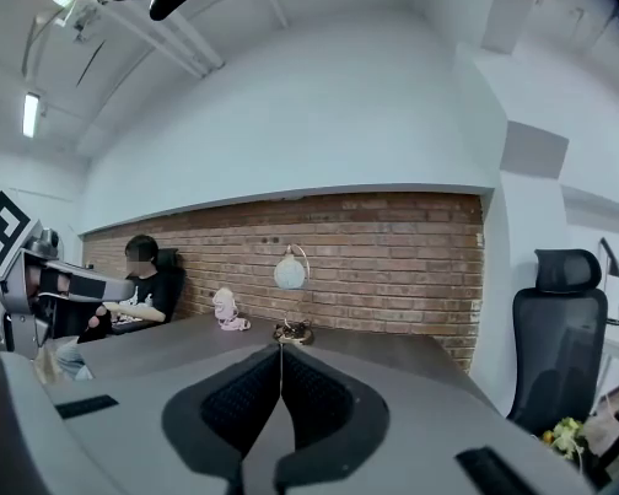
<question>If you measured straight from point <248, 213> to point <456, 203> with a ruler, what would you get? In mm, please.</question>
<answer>1115 mm</answer>
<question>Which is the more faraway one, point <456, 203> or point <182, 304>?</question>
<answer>point <182, 304></answer>
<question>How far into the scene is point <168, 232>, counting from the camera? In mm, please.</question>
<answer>1252 mm</answer>
